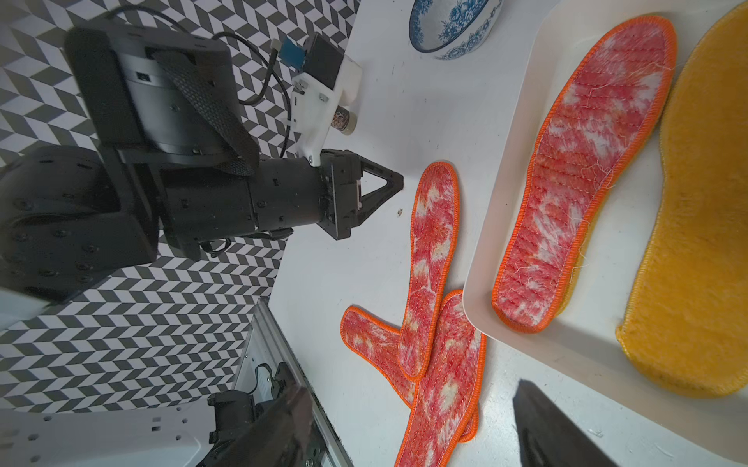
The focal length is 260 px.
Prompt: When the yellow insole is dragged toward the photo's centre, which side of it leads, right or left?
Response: Left.

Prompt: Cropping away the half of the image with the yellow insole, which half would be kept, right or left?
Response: Left.

